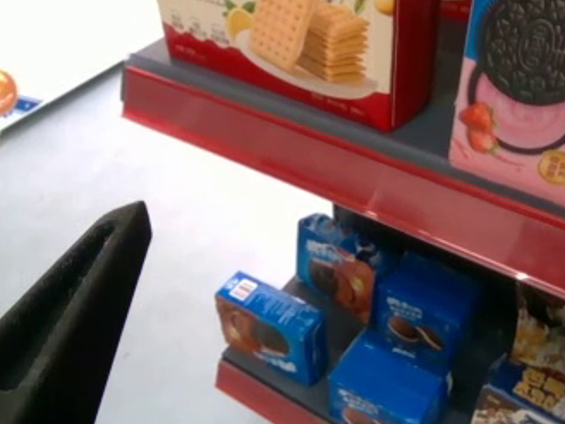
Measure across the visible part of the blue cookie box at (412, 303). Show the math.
Real size ≈ 11.9 cm
Edge pixels: (377, 287), (470, 330)
Apparent size = √((470 − 377)² + (330 − 287)²) = 102 px
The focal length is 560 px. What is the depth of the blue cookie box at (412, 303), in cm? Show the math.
Distance from the camera = focal length × real size / apparent size = 560 × 11.9 / 102 = 65.3 cm
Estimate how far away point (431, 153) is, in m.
0.241
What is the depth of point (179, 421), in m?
1.188
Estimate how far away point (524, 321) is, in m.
0.621
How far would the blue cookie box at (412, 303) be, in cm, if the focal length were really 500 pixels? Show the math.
Distance from the camera = focal length × real size / apparent size = 500 × 11.9 / 102 = 58.3 cm
